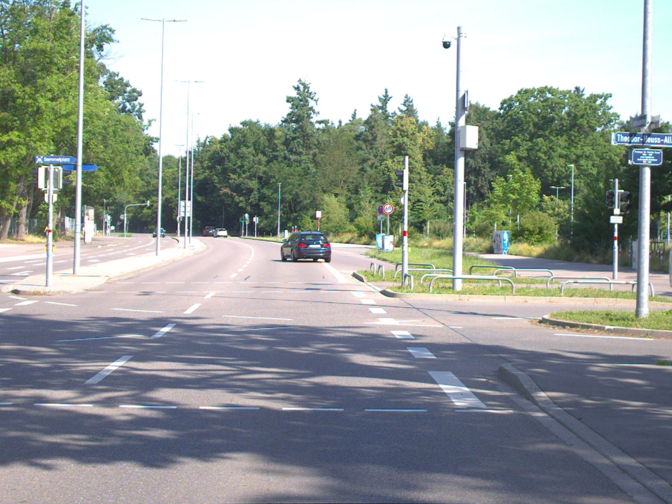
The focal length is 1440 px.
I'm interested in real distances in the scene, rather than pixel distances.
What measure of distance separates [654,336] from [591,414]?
9999 mm

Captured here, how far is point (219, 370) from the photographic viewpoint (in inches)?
602

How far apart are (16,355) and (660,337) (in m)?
9.74

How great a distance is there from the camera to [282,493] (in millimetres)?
8249

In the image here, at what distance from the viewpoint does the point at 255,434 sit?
10561 mm

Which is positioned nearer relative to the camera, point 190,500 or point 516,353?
point 190,500

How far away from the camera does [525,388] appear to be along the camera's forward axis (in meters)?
14.0

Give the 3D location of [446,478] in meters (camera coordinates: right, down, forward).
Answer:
(0.68, 1.38, 8.85)

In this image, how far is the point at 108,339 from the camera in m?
19.3

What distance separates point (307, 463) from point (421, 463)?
2.44 ft

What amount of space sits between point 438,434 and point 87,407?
3.09m

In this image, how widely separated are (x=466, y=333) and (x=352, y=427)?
9.92 meters

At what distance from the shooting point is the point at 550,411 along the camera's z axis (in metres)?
12.2

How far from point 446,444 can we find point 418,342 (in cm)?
928

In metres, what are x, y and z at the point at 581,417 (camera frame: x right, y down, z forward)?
(2.00, 1.34, 11.72)

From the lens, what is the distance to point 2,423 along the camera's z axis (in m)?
11.0

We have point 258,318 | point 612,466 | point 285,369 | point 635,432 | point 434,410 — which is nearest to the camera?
point 612,466

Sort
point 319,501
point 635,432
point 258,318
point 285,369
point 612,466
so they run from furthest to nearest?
point 258,318 > point 285,369 > point 635,432 > point 612,466 > point 319,501

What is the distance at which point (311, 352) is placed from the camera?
17700 mm

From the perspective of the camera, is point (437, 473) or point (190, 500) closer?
point (190, 500)

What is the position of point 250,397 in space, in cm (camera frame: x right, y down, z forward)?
(-76, 129, 1290)

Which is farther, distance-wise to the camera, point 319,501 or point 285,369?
point 285,369

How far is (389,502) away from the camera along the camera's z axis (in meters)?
8.01
